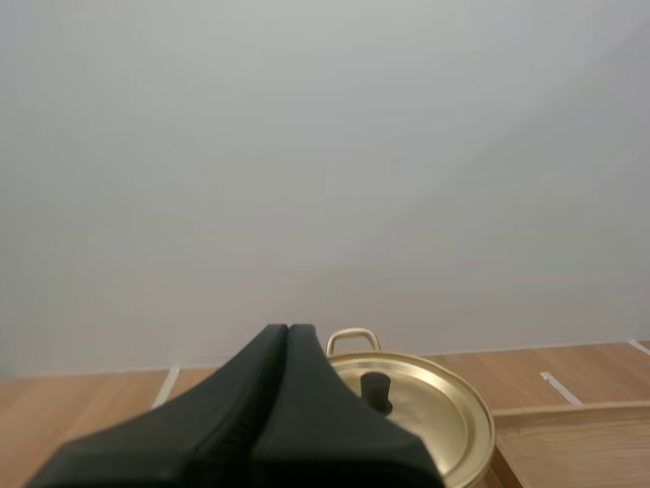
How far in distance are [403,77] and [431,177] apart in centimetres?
11.6

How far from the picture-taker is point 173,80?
410 mm

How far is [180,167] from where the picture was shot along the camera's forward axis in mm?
436

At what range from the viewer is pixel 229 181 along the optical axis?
445mm

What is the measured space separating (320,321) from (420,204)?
0.191 metres

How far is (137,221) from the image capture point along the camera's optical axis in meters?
0.448

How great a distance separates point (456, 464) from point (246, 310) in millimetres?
307

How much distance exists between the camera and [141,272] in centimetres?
46.5

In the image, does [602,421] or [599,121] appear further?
[599,121]

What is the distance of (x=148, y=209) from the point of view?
0.446 m

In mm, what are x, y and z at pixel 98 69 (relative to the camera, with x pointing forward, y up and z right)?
(400, 178, -240)

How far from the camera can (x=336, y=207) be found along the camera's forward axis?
1.524 ft

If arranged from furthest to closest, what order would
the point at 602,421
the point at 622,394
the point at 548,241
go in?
the point at 548,241 > the point at 622,394 > the point at 602,421

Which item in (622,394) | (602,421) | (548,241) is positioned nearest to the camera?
(602,421)

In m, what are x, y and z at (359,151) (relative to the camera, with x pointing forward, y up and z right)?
(0.450, 0.103, 0.030)

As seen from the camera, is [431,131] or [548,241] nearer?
[431,131]

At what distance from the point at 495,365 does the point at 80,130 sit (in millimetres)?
552

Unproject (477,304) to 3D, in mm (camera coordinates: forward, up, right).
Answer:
(512, -80, 189)

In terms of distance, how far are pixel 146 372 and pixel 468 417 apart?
0.385 m

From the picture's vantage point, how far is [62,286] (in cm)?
46.1

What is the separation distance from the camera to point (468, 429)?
283 mm

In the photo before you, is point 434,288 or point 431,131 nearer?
point 431,131

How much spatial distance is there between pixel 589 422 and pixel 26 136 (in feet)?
2.087
